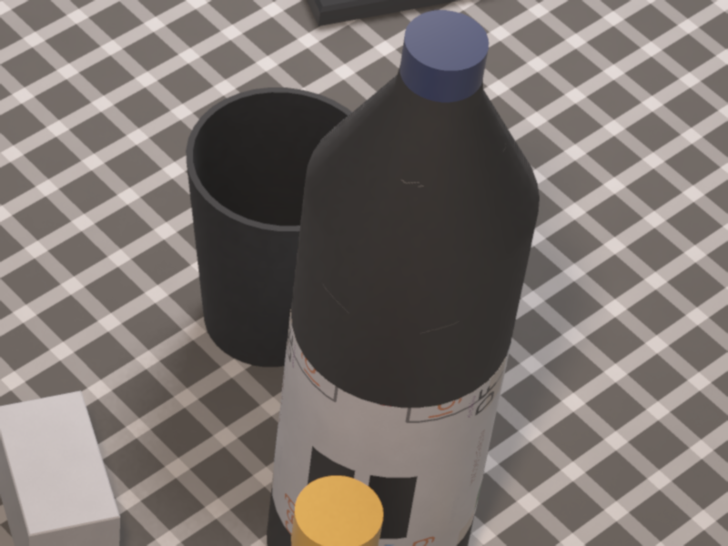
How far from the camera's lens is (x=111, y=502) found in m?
1.13

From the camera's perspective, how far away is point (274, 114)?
47.70 inches

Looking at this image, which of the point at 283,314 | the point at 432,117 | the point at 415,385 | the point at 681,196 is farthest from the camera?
the point at 681,196

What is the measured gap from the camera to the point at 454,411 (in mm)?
1050

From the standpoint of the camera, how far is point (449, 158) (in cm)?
96.4

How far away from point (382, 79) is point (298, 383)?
335 mm

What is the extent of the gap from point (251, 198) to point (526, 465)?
17.6cm

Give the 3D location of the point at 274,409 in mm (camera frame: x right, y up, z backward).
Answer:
(-41, -62, -1228)

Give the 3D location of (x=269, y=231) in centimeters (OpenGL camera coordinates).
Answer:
(-4.0, 1.8, -115.1)

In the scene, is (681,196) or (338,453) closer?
(338,453)

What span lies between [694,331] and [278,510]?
0.25 meters

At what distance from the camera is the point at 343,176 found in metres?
0.98

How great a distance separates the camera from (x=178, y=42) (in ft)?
4.50

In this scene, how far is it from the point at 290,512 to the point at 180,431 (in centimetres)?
10.6

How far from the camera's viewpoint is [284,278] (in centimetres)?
118.2

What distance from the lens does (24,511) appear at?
1.12 m

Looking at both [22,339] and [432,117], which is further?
[22,339]
